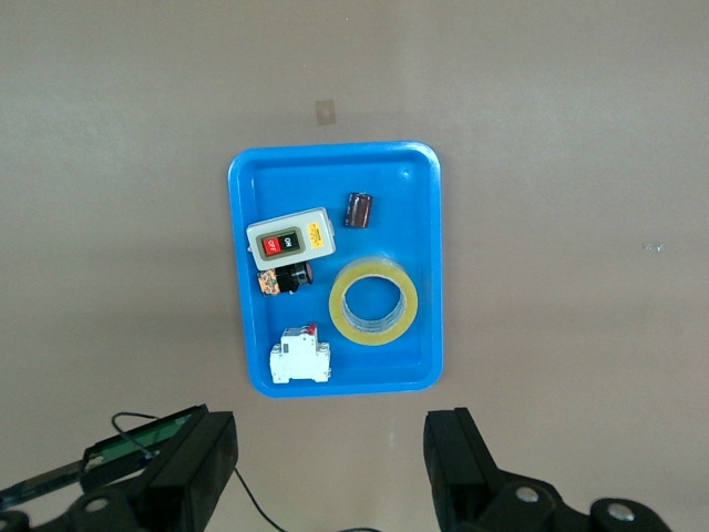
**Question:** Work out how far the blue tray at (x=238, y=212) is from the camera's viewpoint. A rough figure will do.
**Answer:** roughly 536 mm

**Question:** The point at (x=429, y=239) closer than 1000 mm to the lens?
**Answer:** yes

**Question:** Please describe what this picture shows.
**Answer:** The picture shows a blue tray on a plain greyish-beige surface, holding a roll of yellowish tape and several small electrical components, with black gripper parts visible along the bottom edge.

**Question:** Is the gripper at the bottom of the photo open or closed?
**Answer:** It is open.

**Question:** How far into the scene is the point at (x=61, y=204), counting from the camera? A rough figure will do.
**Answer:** roughly 561 mm

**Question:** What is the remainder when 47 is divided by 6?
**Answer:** The remainder is 5.

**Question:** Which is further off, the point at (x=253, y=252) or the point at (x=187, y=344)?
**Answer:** the point at (x=187, y=344)

